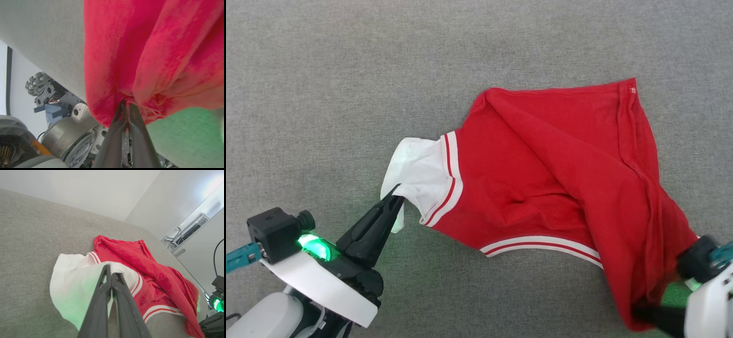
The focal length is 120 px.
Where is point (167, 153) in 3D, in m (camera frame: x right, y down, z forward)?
(0.058, 0.073, 0.113)

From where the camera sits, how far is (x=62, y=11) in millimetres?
124

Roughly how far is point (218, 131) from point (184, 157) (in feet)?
0.143

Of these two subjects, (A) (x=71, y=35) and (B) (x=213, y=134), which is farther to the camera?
(A) (x=71, y=35)

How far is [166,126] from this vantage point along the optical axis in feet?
0.339

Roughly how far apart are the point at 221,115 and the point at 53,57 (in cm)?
19.0

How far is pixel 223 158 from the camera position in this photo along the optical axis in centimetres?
8.4

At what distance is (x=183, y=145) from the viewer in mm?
100

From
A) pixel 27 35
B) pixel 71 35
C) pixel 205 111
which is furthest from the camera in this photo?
pixel 27 35

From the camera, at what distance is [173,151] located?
0.354 ft

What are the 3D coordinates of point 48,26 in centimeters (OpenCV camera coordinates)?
(-7.6, -6.9, 14.4)

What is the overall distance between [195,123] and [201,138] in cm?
1.5

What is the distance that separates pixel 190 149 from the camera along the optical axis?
0.097 meters

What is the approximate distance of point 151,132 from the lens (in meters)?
0.115

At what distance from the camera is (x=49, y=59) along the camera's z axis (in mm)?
169

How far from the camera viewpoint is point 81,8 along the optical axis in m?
0.111

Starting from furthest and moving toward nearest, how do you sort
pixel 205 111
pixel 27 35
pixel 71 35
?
pixel 27 35, pixel 71 35, pixel 205 111

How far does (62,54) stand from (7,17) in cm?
13.8

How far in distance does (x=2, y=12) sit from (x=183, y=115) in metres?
0.309

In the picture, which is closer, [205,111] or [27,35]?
[205,111]

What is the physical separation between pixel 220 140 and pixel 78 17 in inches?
6.63

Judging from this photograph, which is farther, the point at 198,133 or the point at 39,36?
the point at 39,36

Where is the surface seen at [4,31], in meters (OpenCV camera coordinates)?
(-0.194, -0.095, 0.217)
